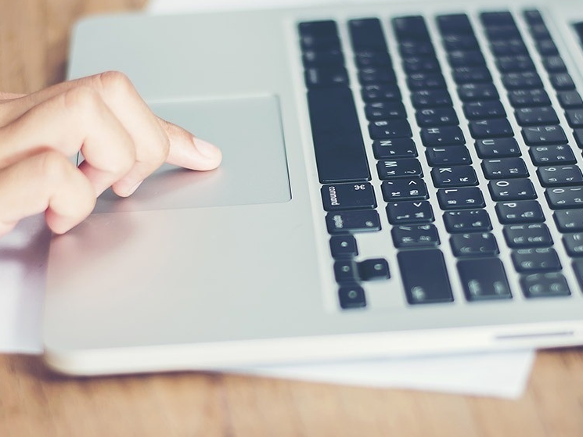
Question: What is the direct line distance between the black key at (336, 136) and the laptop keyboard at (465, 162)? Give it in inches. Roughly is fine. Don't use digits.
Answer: two inches

